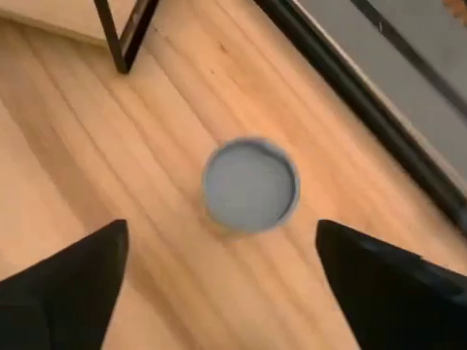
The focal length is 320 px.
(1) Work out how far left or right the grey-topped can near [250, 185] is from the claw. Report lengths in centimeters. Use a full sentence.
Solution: To line the gripper up with the grey-topped can near [250, 185], it needs to move 2.5 cm right.
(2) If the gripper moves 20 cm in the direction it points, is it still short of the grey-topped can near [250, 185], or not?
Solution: no
